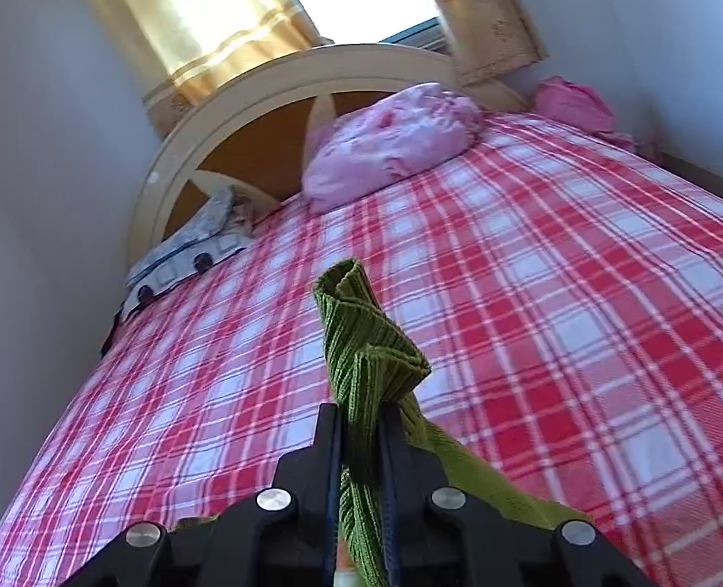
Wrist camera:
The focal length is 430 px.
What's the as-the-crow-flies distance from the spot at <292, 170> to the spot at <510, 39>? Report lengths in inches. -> about 38.8 inches
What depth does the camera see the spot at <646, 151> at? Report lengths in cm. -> about 154.6 centimetres
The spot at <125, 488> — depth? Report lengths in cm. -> about 55.1 centimetres
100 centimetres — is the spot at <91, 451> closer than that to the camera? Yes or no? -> yes
